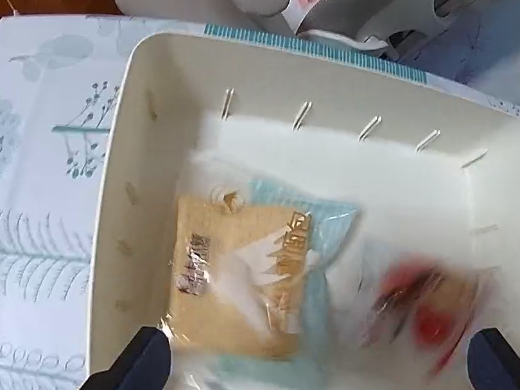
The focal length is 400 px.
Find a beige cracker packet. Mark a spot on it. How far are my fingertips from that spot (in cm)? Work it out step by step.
Where the fingertips would meet: pixel (315, 327), depth ≈ 13.1 cm
Beige cracker packet: pixel (254, 248), depth ≈ 25.7 cm
Forward = object depth - fingertip depth = 25.7 - 13.1 = 12.6 cm
Right of the fingertips ≈ -4.0 cm
Down from the fingertips ≈ -1.9 cm
Distance = sqrt(forward^2 + right^2 + down^2) = sqrt(12.6^2 + (-4.0)^2 + (-1.9)^2) = 13.4 cm
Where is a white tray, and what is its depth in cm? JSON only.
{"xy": [433, 202], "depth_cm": 35.5}
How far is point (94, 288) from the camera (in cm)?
16.7
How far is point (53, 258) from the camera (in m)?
0.238
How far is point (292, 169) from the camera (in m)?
0.314
